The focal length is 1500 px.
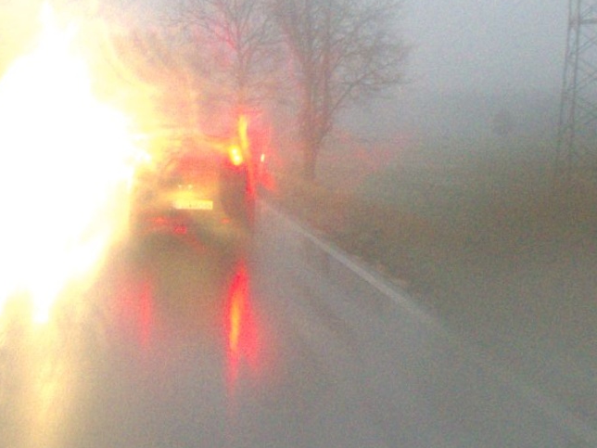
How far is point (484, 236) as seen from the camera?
20245 mm

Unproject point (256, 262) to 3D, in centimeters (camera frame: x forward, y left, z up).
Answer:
(1865, 53, -45)

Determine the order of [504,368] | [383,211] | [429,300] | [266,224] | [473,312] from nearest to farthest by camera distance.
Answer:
[504,368] → [473,312] → [429,300] → [266,224] → [383,211]

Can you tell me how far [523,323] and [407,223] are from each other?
1038 centimetres

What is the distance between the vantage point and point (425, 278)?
49.0 feet

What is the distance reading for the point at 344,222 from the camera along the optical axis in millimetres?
22996

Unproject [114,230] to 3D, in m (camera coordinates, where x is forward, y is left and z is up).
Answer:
(18.59, 2.30, -0.08)

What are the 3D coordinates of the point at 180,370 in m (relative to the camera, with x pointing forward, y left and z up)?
(18.77, 1.49, -1.74)

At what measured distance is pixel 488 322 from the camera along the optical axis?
475 inches

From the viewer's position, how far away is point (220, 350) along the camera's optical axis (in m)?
18.8

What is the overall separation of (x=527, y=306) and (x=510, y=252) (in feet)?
13.4

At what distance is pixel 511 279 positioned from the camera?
14.7 m

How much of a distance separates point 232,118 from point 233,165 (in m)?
0.58

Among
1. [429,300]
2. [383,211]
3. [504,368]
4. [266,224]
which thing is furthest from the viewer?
[383,211]

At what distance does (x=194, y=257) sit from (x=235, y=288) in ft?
2.09

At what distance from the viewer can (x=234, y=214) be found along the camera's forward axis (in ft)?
61.5

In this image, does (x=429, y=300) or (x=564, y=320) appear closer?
(x=564, y=320)

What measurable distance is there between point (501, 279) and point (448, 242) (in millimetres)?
4179

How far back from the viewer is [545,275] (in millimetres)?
15186

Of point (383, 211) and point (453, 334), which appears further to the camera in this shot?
point (383, 211)

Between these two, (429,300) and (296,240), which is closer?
(429,300)

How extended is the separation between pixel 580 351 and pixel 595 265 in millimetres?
2815

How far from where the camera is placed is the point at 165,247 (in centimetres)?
1866
